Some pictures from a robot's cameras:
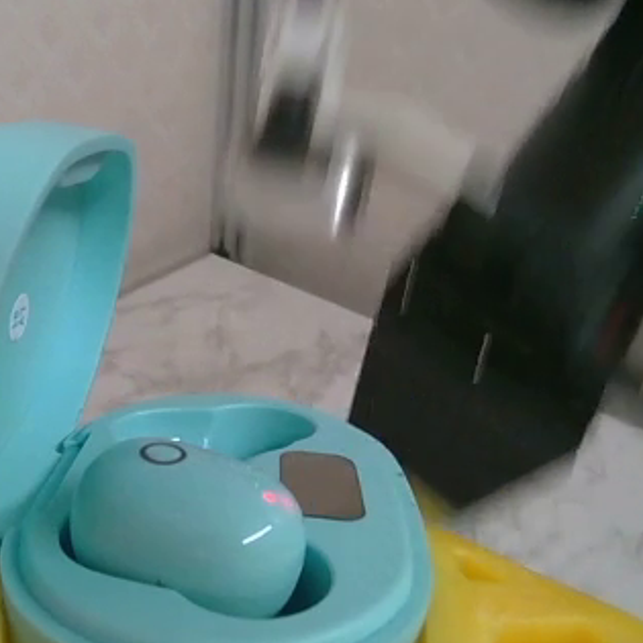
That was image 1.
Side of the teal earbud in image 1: left.
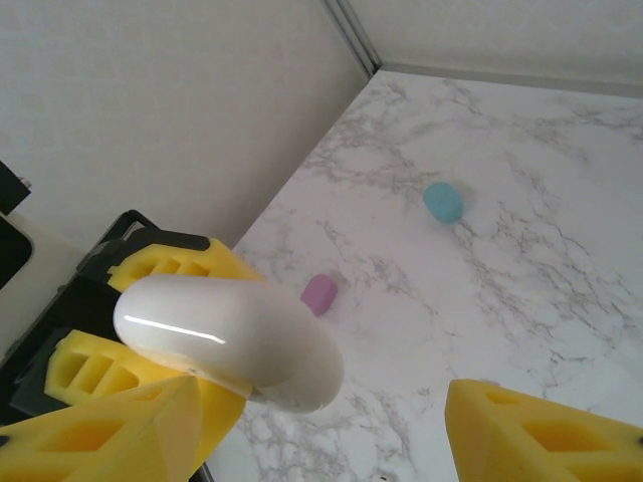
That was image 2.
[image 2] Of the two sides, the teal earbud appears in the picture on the right.
